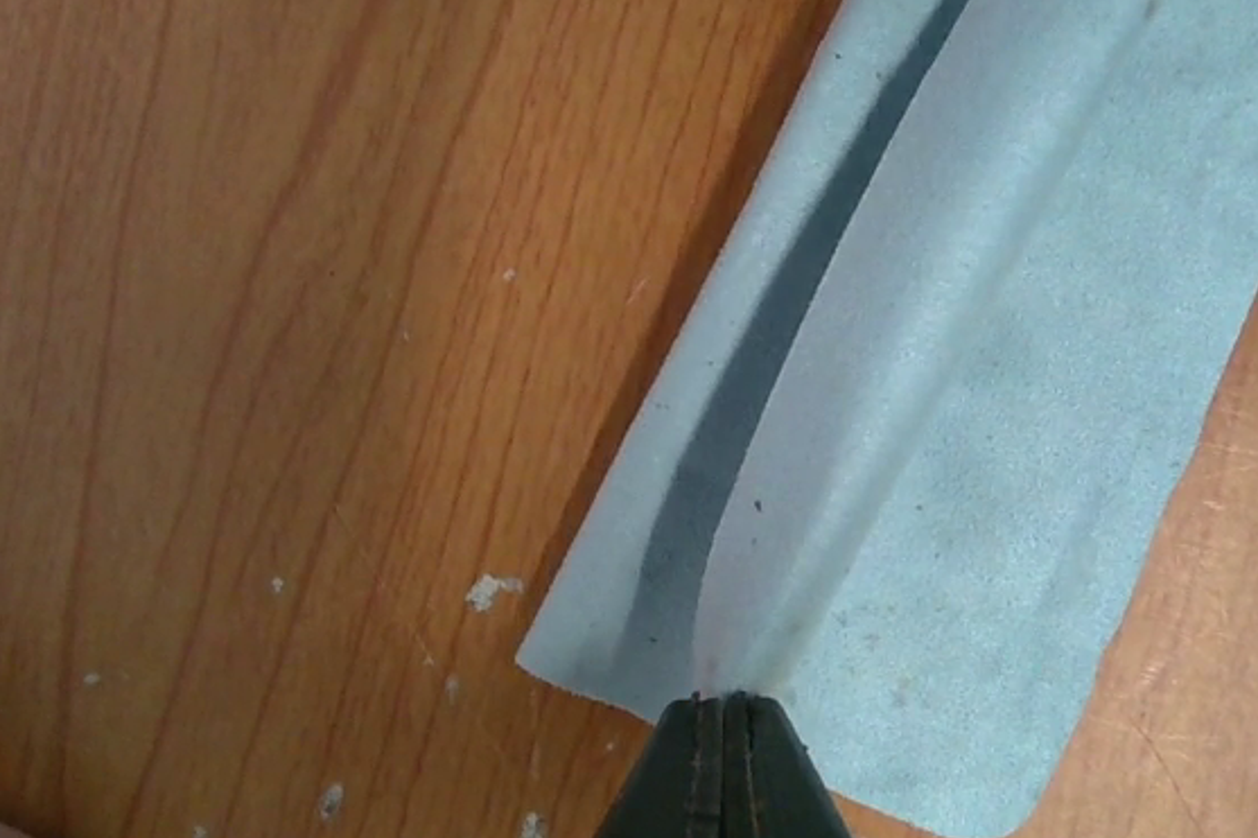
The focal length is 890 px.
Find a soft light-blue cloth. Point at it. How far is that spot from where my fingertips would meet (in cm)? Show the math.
Where the fingertips would meet: pixel (720, 755), depth ≈ 9.5 cm
Soft light-blue cloth: pixel (913, 434), depth ≈ 11.4 cm
Ahead = object depth − fingertip depth = 11.4 − 9.5 = 1.9 cm
Right of the fingertips ≈ 2.5 cm
Down from the fingertips ≈ -3.4 cm
Distance = √(ahead² + right² + down²) = √(1.9² + 2.5² + (-3.4)²) = 4.6 cm
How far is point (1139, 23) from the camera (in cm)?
11.4
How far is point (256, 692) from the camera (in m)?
0.118
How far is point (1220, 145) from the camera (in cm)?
11.5
